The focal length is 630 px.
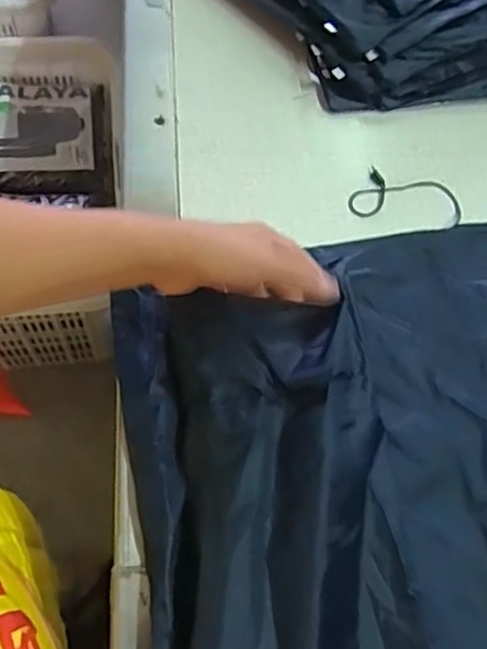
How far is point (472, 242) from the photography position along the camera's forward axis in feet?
1.825

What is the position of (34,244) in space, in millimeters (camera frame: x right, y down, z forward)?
(-120, -46, 359)

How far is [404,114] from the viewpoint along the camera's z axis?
623 mm

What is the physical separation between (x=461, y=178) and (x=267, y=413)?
13.08 inches

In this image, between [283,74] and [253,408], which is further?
[283,74]

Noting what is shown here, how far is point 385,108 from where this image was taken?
0.620 m

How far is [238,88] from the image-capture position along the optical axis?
62.3cm

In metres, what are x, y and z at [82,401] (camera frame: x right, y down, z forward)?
(-0.317, 0.148, 1.259)

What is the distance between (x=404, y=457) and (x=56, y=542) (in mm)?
885

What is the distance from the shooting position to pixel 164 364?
0.465m

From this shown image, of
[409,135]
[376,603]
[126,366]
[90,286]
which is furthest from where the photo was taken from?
[409,135]

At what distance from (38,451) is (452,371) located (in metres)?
0.933

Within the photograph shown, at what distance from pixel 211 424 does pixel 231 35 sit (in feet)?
1.442

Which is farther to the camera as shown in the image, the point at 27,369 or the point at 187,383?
the point at 27,369

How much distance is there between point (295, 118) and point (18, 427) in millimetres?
883

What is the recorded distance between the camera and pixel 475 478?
0.469 metres

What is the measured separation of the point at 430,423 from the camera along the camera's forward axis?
48.5cm

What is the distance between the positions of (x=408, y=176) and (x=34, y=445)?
922mm

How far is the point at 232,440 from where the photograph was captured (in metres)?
0.414

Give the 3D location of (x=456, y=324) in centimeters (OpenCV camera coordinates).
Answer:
(17.5, -0.1, 52.2)

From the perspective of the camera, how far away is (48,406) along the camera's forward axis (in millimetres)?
1253

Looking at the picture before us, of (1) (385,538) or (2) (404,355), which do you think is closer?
(1) (385,538)

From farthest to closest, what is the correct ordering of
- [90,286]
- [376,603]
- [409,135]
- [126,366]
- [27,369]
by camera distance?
[27,369] > [409,135] > [126,366] > [376,603] > [90,286]
